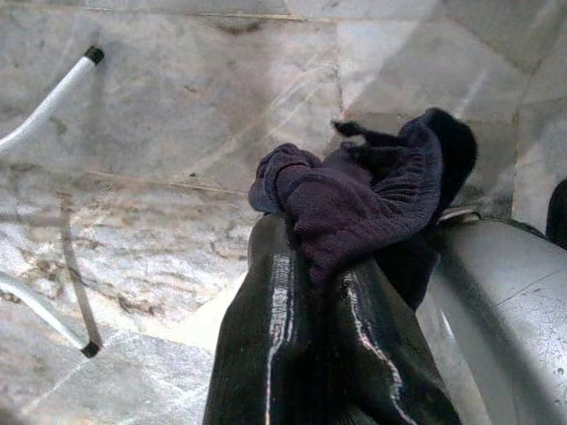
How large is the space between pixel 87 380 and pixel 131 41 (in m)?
0.699

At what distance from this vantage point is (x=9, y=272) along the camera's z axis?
0.774m

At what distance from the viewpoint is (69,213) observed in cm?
73.1

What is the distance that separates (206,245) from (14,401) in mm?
600

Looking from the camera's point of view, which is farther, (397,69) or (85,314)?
(85,314)

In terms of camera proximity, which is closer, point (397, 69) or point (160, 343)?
point (397, 69)

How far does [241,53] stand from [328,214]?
63.1 centimetres

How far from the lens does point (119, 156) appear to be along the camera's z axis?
27.46 inches

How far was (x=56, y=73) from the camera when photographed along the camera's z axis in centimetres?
70.9

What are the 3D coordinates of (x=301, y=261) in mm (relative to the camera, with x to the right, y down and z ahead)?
(3, 9, 67)

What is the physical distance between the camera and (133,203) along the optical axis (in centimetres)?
70.1

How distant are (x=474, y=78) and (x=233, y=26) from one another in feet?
1.363

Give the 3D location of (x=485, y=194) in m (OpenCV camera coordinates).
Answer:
(0.327, -0.028, 0.586)

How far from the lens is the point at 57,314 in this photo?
27.16 inches

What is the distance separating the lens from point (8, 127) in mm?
743

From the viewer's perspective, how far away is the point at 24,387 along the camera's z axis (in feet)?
2.614

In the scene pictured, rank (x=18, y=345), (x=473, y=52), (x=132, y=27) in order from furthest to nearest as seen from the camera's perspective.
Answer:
1. (x=18, y=345)
2. (x=132, y=27)
3. (x=473, y=52)
